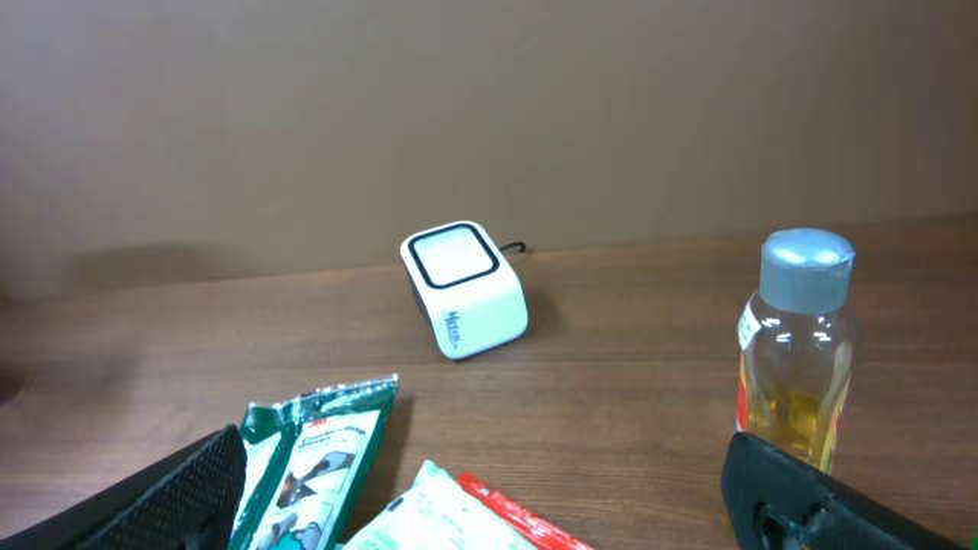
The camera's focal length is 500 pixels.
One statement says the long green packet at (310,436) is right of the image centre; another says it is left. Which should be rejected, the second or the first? the first
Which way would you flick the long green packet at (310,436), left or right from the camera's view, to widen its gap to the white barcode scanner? left
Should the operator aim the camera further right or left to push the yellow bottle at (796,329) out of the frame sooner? left
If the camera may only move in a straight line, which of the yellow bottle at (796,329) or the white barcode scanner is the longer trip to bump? the white barcode scanner
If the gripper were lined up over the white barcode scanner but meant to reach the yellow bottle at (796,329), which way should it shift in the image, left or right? right
